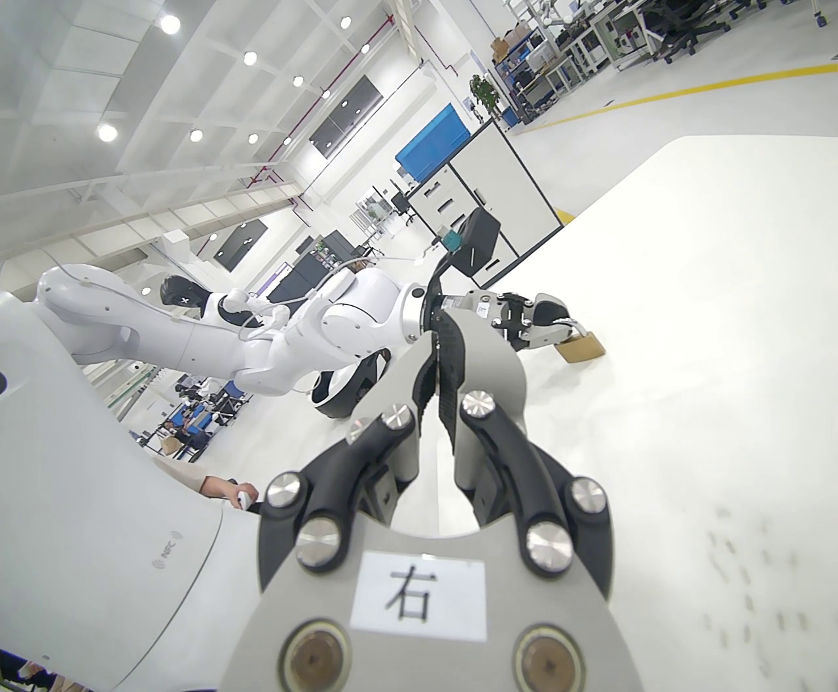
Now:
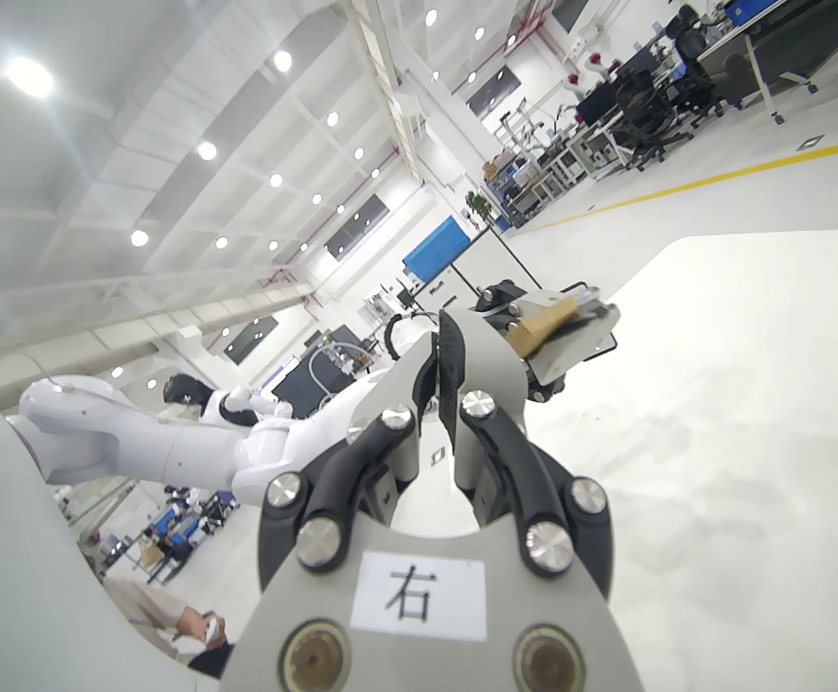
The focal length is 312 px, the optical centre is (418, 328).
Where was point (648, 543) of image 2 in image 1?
[585, 400]
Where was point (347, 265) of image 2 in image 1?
[337, 163]
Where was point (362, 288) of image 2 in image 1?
[353, 190]
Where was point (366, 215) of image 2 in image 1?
[356, 102]
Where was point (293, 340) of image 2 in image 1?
[284, 246]
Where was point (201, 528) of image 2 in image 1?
[215, 421]
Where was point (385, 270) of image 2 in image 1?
[378, 170]
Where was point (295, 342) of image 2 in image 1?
[287, 248]
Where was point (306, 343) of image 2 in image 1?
[298, 250]
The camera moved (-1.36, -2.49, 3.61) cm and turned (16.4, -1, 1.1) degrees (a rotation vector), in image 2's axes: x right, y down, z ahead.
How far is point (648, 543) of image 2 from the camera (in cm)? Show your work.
Match in image 1: (585, 400)
Lens distortion: too large to triangulate
Estimated depth ≈ 24.2 cm
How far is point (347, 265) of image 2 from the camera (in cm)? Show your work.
Match in image 1: (337, 163)
Lens distortion: small
Without the rotation = (337, 163) rotated by (-16.4, 1, -1.1) degrees = (348, 266)
Shift in x = 348 - 347 = 1 px, too small to triangulate
Estimated depth ≈ 683.1 cm
